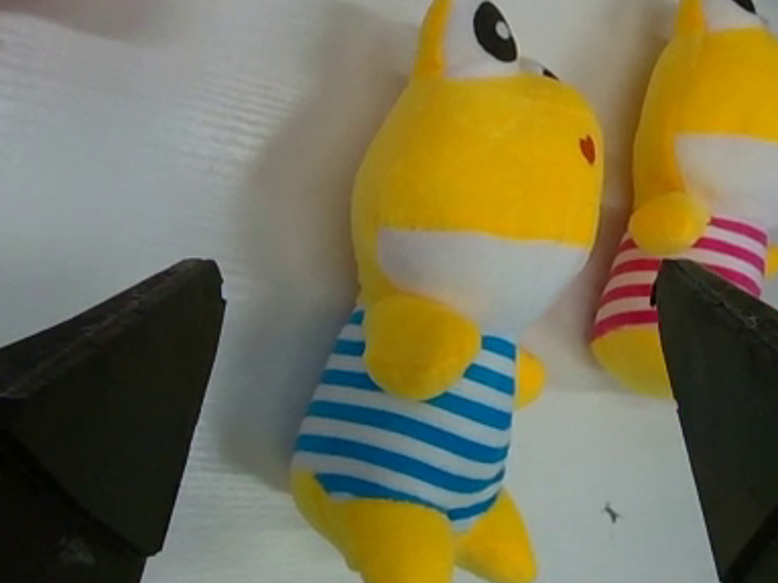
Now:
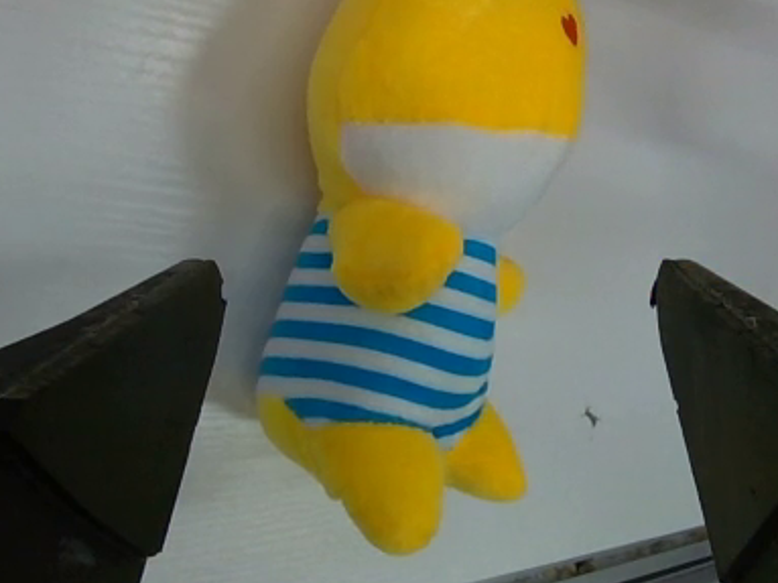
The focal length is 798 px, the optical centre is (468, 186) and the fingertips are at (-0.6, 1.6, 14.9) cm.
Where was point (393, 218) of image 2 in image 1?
[418, 313]
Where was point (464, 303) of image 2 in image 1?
[482, 394]
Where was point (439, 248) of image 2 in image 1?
[459, 342]
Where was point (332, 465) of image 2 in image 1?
[353, 538]
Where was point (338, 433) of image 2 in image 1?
[359, 508]
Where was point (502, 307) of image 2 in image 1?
[521, 400]
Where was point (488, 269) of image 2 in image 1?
[507, 363]
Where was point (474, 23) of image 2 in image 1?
[499, 143]
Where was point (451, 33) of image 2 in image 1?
[479, 152]
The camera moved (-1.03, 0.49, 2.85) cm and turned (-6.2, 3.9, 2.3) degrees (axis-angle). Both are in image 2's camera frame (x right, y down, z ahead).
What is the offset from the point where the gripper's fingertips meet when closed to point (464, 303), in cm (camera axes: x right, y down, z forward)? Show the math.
Match in image 1: (482, 394)
Lens distortion: small
With the camera's turn undone = (482, 394) rotated by (6.2, -3.9, -2.3) degrees = (434, 304)
Parallax in x = 434 - 464 = -30 px
Pixels from centre = 434 - 468 = -34 px
Depth = (focal length × move right - pixels from centre × move ahead) / parallax = (798 × (-1.03) - (-34) × 2.85) / (-30) = (-821.94 - (-96.9)) / (-30) = -725.04 / (-30) = 24.2 cm
Right of the camera = (x - centre x) × depth / focal length = (464 - 468) × 24.2 / 798 = -0.1 cm
Down from the camera = (y - centre y) × depth / focal length = (303 - 186) × 24.2 / 798 = 3.5 cm
Offset = (right, down, depth) - fingertips = (-0.1, 3.5, 24.2) - (-0.6, 1.6, 14.9) = (0.5, 1.9, 9.3) cm
Between the fingers? no
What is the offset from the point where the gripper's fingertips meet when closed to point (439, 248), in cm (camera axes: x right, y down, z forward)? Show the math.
Match in image 1: (459, 342)
Lens distortion: small
With the camera's turn undone = (459, 342) rotated by (6.2, -3.9, -2.3) degrees = (410, 255)
Parallax in x = 410 - 439 = -29 px
Pixels from centre = 410 - 468 = -58 px
Depth = (focal length × move right - pixels from centre × move ahead) / parallax = (798 × (-1.03) - (-58) × 2.85) / (-29) = (-821.94 - (-165.3)) / (-29) = -656.64 / (-29) = 22.6 cm
Right of the camera = (x - centre x) × depth / focal length = (439 - 468) × 22.6 / 798 = -0.8 cm
Down from the camera = (y - centre y) × depth / focal length = (248 - 186) × 22.6 / 798 = 1.8 cm
Offset = (right, down, depth) - fingertips = (-0.8, 1.8, 22.6) - (-0.6, 1.6, 14.9) = (-0.2, 0.2, 7.7) cm
Between the fingers? no
